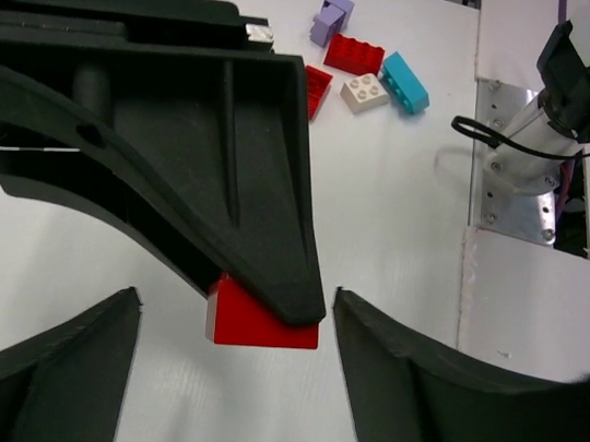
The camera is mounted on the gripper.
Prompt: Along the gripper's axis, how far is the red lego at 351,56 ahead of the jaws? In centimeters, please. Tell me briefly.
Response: Around 39.2 centimetres forward.

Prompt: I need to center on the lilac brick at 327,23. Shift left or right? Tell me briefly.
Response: Right, I think.

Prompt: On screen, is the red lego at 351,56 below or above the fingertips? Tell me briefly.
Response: The red lego at 351,56 appears above the fingertips in the image.

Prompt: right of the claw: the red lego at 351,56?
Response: Yes

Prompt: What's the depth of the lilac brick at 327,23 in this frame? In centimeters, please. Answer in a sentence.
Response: Its depth is about 47.9 centimetres.

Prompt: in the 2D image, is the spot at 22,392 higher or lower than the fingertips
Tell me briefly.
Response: The spot at 22,392 is lower in the 2D image.

